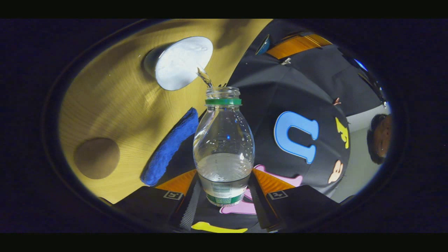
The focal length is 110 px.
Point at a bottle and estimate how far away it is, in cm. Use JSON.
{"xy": [223, 142], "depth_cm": 9.5}
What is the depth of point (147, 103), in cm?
12.3
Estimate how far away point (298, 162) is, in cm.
44.2
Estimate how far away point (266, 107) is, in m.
0.572
